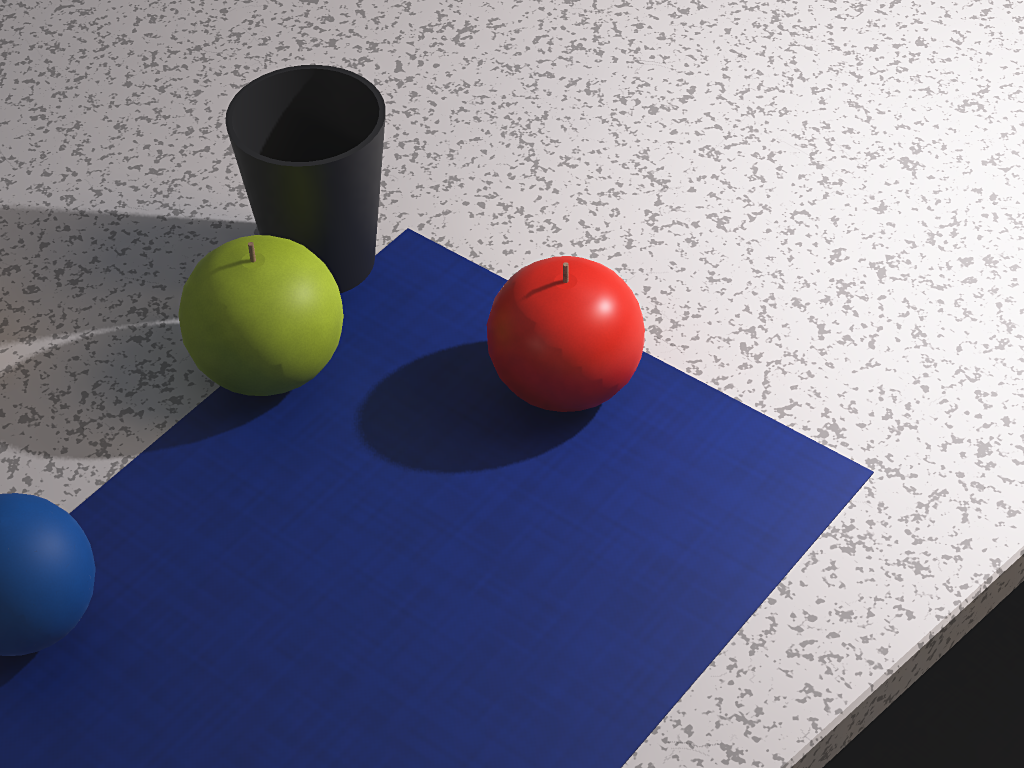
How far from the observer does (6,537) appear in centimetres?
81.2

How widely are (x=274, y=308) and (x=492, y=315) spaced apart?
9.8 cm

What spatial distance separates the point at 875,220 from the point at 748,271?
0.076 m

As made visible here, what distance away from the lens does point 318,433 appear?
0.937m

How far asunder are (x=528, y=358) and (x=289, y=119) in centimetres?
18.5

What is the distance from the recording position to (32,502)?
83.1cm

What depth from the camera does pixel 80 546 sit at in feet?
2.730

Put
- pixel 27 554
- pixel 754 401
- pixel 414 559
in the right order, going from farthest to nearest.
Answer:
1. pixel 754 401
2. pixel 414 559
3. pixel 27 554

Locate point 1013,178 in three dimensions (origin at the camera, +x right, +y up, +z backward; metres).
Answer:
(0.258, 0.106, -1.053)

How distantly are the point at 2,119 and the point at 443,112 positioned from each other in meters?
0.237

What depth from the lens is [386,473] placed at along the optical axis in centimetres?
91.9

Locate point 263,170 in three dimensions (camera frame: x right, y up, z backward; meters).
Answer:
(-0.113, 0.097, -0.933)

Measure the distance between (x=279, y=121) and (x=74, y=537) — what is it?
0.253 meters

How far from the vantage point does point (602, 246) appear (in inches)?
40.25

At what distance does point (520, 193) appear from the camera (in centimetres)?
105.1

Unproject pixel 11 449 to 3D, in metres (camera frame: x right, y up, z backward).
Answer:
(-0.229, -0.030, -0.935)

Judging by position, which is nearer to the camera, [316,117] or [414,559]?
[414,559]

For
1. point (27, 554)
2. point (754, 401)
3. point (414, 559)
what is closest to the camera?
point (27, 554)

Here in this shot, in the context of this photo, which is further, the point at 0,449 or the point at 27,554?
the point at 0,449

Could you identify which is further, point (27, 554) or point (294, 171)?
point (294, 171)

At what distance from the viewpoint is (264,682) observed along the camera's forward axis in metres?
0.842

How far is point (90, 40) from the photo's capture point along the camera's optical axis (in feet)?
3.761

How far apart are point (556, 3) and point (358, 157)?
0.272 meters
